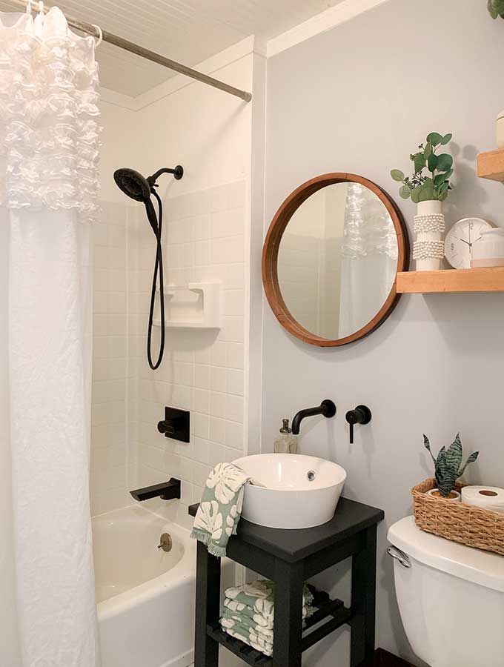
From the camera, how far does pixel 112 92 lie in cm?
255

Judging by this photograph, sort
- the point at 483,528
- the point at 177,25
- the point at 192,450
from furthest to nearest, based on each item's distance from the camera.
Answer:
the point at 192,450 > the point at 177,25 > the point at 483,528

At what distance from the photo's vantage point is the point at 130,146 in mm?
2645

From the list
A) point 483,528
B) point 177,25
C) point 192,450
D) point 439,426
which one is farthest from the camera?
point 192,450

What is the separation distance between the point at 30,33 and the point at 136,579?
2099 millimetres

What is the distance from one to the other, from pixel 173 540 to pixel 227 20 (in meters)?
2.04

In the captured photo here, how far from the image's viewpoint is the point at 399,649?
1703 millimetres

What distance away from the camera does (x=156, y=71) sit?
2.34m

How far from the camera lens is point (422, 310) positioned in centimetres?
164

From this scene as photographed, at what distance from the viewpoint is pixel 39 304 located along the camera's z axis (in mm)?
1420

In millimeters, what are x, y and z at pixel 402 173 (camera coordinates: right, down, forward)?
(440, -466, 1598)

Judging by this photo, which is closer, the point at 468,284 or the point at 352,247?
the point at 468,284

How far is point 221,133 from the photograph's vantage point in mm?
2197

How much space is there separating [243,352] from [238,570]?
2.77 ft

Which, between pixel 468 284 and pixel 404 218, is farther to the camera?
pixel 404 218

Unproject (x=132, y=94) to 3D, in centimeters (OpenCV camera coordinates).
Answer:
(-57, -113, 259)

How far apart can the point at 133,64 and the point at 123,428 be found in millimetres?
1643

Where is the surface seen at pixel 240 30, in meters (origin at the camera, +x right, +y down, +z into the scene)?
(-0.04, -1.11, 2.00)

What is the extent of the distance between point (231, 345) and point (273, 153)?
759 mm

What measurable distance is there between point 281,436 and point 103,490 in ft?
3.47

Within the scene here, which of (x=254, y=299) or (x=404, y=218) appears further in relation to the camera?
(x=254, y=299)

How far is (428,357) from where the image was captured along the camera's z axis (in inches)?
64.1

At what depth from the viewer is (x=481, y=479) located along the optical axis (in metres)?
1.52
